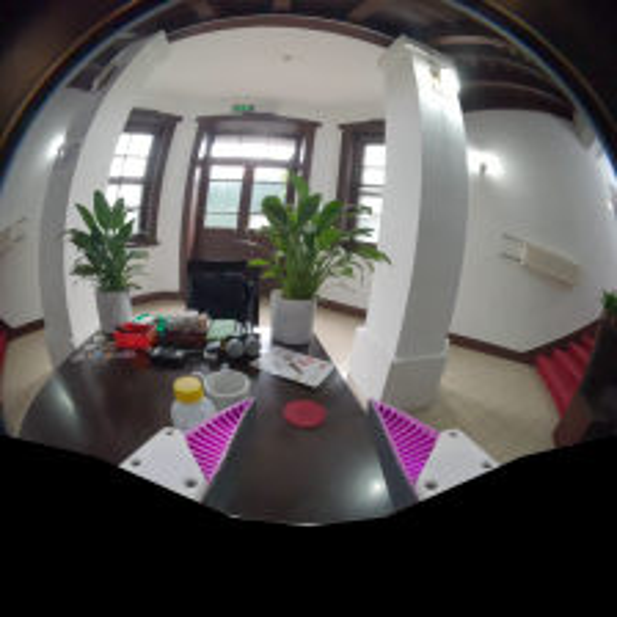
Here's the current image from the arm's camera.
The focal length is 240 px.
(1) What's the depth to the spot at pixel (312, 155) in cm?
Solution: 311.1 centimeters
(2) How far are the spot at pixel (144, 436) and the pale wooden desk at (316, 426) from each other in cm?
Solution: I'd need a view that shows the pale wooden desk, and this one doesn't.
(3) Depth to the spot at pixel (155, 444), please. Answer in cm.
Solution: 7.6 centimeters
(4) the depth at the white pot at (293, 320) in cm?
Solution: 77.4 centimeters
